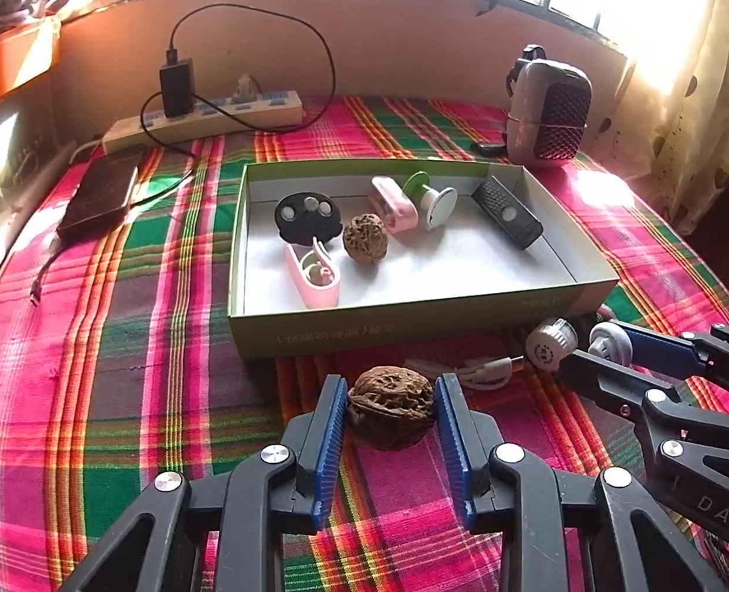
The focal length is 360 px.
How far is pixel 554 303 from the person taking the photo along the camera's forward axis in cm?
19.9

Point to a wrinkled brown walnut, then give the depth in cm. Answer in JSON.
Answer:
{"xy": [392, 408], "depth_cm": 10.7}

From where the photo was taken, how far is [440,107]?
0.50 metres

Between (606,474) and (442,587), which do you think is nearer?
(606,474)

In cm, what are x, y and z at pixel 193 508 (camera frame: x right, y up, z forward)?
(-3.9, -4.8, 6.5)

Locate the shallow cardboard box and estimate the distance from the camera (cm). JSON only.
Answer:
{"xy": [419, 322], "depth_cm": 18.2}

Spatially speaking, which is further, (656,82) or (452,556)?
(656,82)

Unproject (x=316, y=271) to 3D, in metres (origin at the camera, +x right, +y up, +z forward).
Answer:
(-0.028, 0.014, 0.209)

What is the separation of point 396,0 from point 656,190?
0.70m

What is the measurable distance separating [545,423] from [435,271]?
12.0 centimetres

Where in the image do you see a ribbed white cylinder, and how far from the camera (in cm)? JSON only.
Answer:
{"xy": [550, 343], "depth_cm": 17.5}

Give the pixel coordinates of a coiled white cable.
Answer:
(477, 371)

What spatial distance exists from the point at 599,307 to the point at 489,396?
0.13 m

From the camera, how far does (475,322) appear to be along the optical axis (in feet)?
0.64

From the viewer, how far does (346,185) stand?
0.28 metres

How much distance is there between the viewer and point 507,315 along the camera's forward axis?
0.20 metres

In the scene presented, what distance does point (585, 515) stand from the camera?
0.192 feet

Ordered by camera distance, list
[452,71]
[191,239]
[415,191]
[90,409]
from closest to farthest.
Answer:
[90,409] < [191,239] < [415,191] < [452,71]

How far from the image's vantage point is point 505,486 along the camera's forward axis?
0.225 ft

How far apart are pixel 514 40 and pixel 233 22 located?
1.477 feet

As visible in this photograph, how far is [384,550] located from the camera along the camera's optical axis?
12.3 centimetres
